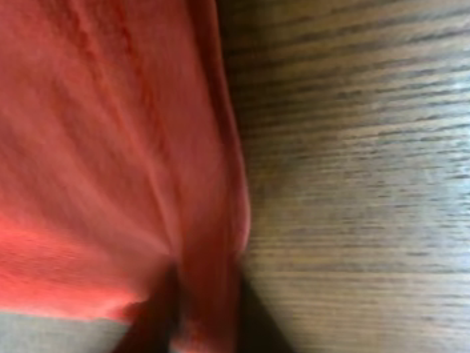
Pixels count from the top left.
Calculate the tool-frame translation, excluding approach, that aligns the gripper with the fabric located at 13,167.
1: 4.1 cm left, 2.4 cm up 2: 4.1 cm right, 2.4 cm down 3: 4.1 cm left, 2.4 cm down 4: 4.1 cm right, 2.4 cm up
1
Distance from the jaw tips to the fabric located at 13,167 along the approach axis? Answer in centimetres.
0.9 cm.
